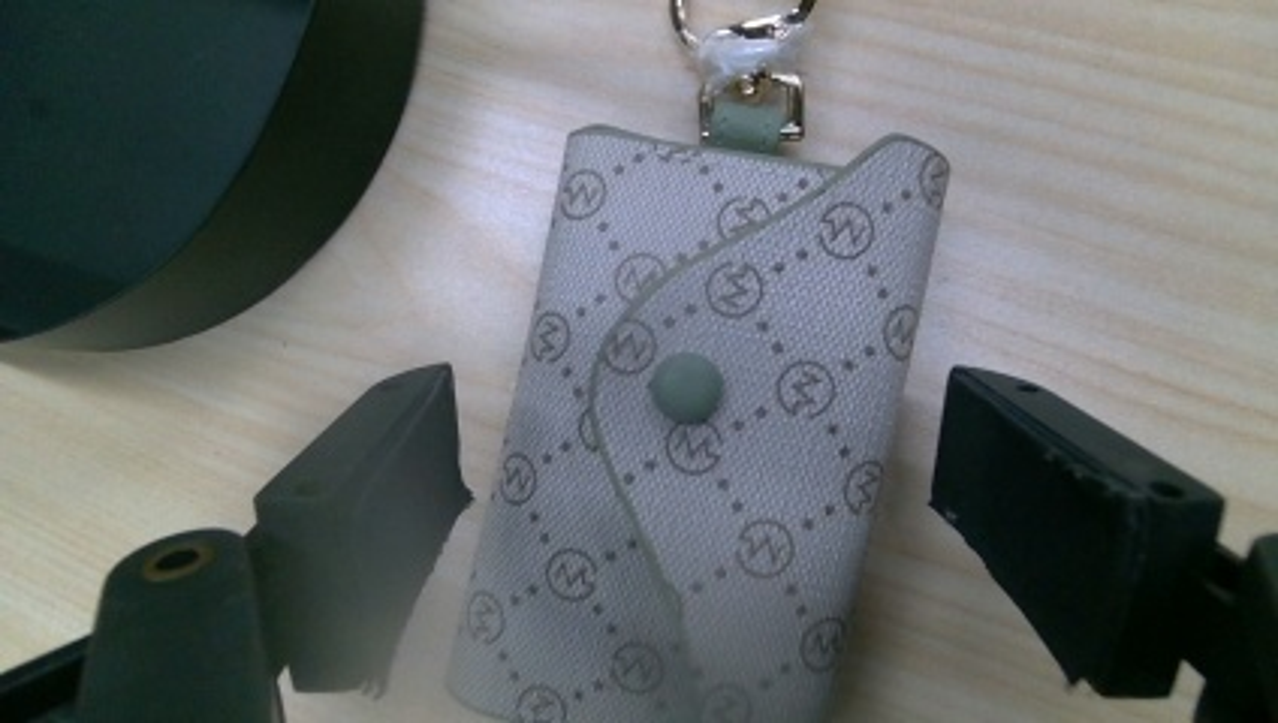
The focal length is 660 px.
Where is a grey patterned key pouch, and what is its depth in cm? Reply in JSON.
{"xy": [673, 546], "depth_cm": 9.6}
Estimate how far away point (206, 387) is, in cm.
14.0
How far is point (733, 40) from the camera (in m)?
0.115
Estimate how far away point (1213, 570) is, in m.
0.062
